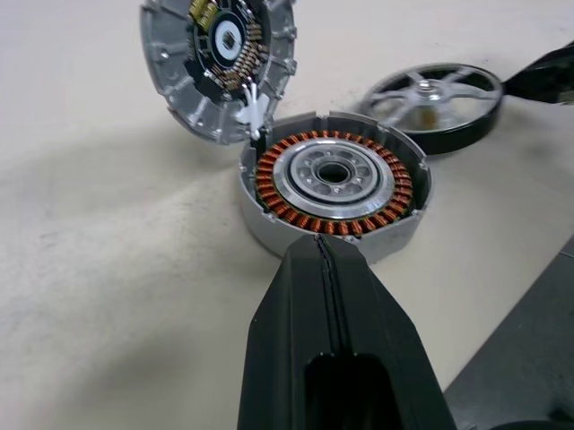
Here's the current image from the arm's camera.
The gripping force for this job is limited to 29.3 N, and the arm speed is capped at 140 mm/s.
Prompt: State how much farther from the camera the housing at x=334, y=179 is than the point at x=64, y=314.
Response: Just about 1.3 in.

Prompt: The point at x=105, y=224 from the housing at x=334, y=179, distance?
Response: Somewhere around 4.7 in.

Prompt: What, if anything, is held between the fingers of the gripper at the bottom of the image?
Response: Nothing appears to be held.

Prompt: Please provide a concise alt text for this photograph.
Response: A dark gripper points toward an opened motor with copper windings on a pale work surface.

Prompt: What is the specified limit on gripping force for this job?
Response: The gripping force is limited to 29.3 N.

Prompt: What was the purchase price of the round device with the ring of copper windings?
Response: The photo cannot show that.

